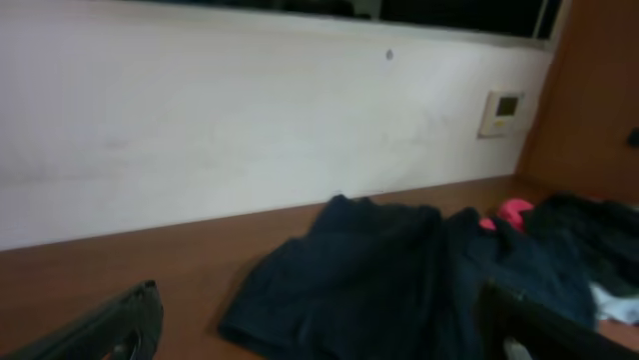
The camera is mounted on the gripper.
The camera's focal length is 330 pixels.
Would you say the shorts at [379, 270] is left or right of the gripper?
Right.
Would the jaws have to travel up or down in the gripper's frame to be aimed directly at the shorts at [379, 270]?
Down.
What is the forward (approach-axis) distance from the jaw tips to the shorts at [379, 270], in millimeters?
325 mm.
